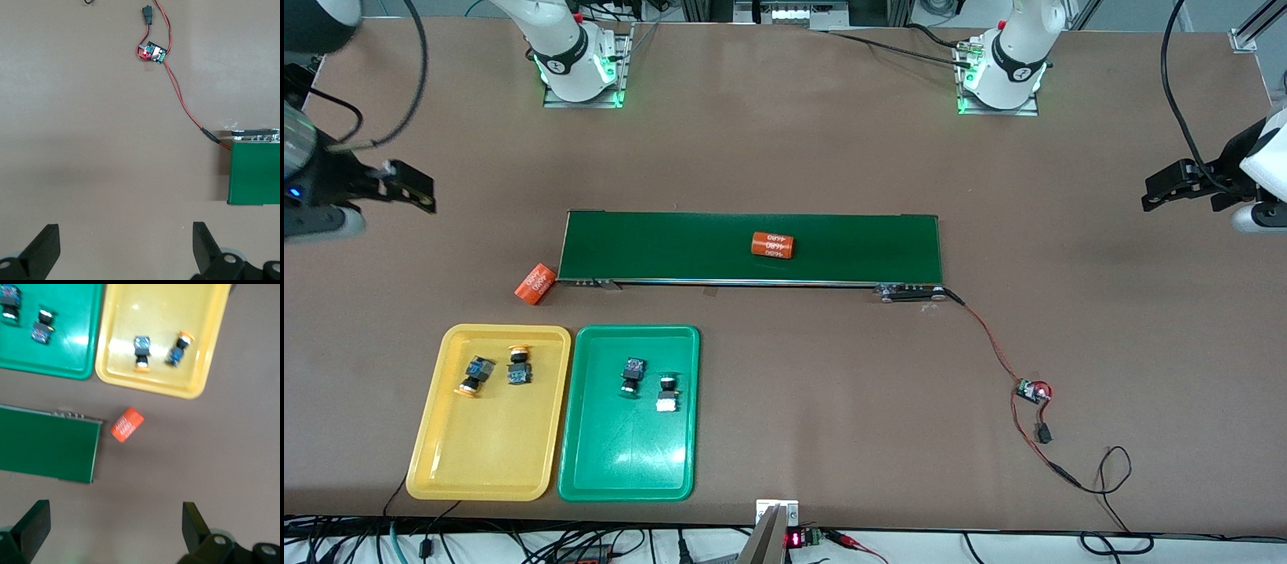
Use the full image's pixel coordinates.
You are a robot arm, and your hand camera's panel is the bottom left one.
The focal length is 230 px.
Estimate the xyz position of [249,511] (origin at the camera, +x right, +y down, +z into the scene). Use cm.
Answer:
(32.6, 26.1, 67.3)

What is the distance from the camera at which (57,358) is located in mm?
537

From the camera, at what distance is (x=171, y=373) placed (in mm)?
566

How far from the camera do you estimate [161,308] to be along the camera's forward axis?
52.9 centimetres

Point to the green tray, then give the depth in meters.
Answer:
(70,357), 0.538 meters

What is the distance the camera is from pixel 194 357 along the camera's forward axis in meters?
0.560

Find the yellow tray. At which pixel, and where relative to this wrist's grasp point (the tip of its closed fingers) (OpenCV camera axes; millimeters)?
(161, 376), offset (68, -178, 403)

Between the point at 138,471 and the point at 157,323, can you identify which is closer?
the point at 157,323

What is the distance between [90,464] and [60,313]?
14.20 inches

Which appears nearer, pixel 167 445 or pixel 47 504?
pixel 47 504

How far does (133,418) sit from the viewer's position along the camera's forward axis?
55.1cm

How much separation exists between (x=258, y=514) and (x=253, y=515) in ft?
0.047

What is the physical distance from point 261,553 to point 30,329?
23.28 inches

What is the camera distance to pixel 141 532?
662 mm

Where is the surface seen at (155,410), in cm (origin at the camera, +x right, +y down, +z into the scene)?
(3.9, -3.4, 58.5)

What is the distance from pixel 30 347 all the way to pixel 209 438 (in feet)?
1.655

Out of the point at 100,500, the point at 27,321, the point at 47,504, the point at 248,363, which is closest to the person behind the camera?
the point at 47,504

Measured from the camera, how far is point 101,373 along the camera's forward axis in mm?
530

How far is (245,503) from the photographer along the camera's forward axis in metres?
0.665
